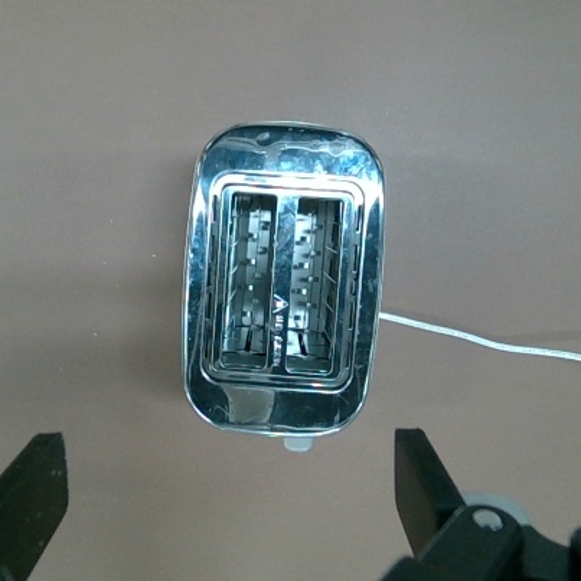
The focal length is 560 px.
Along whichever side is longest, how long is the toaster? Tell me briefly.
Roughly 24.6 cm.

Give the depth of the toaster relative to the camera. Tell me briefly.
Approximately 44.2 cm.

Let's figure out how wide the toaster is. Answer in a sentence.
My estimate is 15.5 cm.

